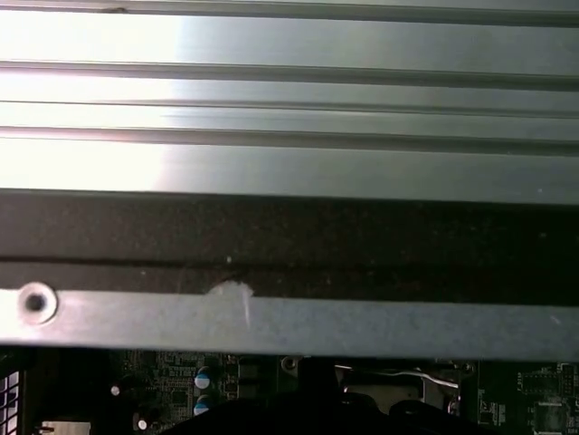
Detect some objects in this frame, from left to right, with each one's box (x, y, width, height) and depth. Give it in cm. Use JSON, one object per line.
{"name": "silver metal panel", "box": [0, 284, 579, 77], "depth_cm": 4.2}
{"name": "silver metal panel", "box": [0, 11, 579, 66], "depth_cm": 22.1}
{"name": "silver metal panel", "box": [0, 139, 579, 65], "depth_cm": 22.3}
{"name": "green circuit board", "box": [110, 351, 187, 84], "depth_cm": 18.9}
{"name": "green circuit board", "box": [464, 362, 115, 73], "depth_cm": 18.9}

